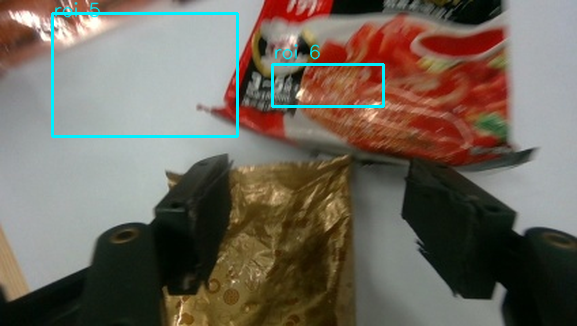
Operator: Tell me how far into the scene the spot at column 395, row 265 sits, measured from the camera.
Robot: Depth: 14.3 cm.
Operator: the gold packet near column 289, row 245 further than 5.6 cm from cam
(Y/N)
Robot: Y
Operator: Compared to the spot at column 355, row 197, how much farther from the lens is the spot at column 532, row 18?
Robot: Approximately 3.4 cm.
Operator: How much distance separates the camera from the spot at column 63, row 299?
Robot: The camera is 6.1 cm from the spot at column 63, row 299.
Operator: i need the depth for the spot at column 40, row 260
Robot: I'd say 16.2 cm.
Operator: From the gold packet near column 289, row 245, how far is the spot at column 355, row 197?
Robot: The distance is about 4.9 cm.
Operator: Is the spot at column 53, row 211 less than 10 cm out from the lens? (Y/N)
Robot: N
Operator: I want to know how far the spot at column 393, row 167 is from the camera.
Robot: The camera is 16.2 cm from the spot at column 393, row 167.
